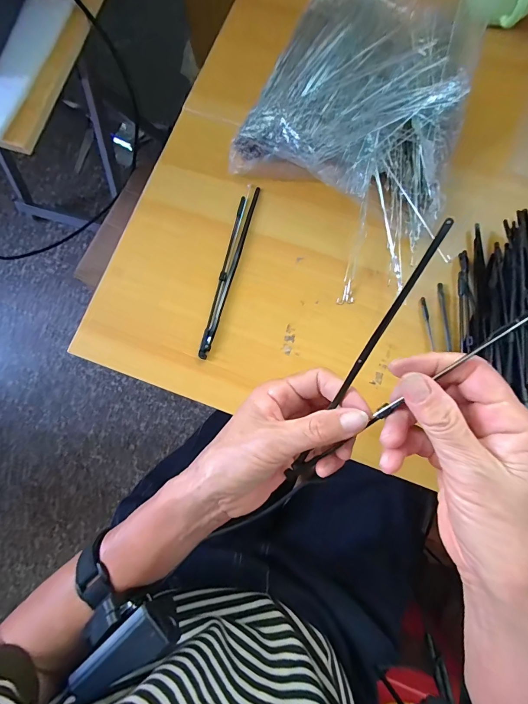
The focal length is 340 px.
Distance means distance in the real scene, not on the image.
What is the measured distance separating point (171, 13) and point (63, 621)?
0.942 metres

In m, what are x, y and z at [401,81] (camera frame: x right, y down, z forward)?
(0.132, -0.259, 0.326)

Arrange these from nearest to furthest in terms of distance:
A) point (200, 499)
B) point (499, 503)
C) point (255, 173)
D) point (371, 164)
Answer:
point (499, 503), point (200, 499), point (371, 164), point (255, 173)

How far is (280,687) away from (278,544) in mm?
156

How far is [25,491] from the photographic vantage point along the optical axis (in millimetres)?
807

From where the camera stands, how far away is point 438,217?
32.8cm

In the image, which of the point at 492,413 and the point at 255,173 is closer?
the point at 492,413

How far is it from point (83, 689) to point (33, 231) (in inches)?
41.35

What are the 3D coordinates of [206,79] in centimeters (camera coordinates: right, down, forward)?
(-6.6, -31.2, 39.0)

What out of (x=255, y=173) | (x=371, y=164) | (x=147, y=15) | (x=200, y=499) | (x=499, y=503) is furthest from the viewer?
(x=147, y=15)

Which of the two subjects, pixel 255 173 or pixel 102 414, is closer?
pixel 255 173

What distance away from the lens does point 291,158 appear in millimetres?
329

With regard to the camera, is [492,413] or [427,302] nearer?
[492,413]

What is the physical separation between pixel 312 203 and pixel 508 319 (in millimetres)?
218

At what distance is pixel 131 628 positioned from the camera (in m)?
0.222

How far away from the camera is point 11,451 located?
0.827 m

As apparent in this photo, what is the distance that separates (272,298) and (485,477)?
0.762 ft

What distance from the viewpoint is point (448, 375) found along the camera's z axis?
0.194 metres

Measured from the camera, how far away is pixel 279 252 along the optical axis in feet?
1.155

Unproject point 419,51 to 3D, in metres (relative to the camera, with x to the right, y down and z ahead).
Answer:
(0.148, -0.284, 0.323)

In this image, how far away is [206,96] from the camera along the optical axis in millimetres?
390

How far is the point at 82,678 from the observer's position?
22.2cm
